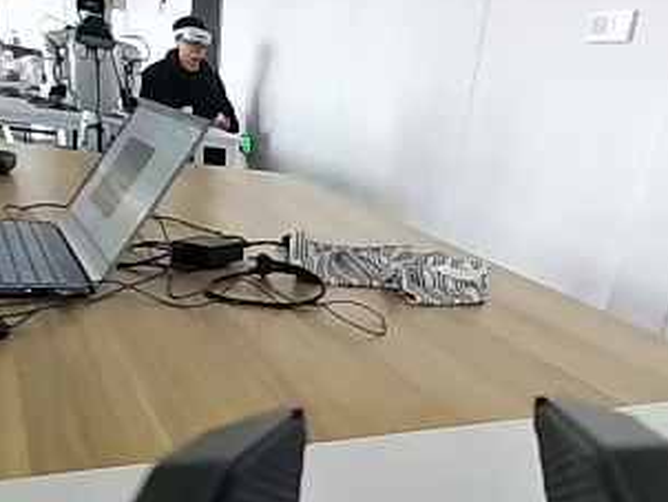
Need the farther of point (399,403) and point (231,476) from the camera. -> Point (399,403) is more distant.
I want to know how far the long wooden desk at (370,365) is from the camera. -> Its depth is about 695 mm.
Estimate how far from the lens point (335,438) is. -> Maybe 515 mm.
How far is point (419,381) from me, looking through this camera? -> 673 mm, roughly.
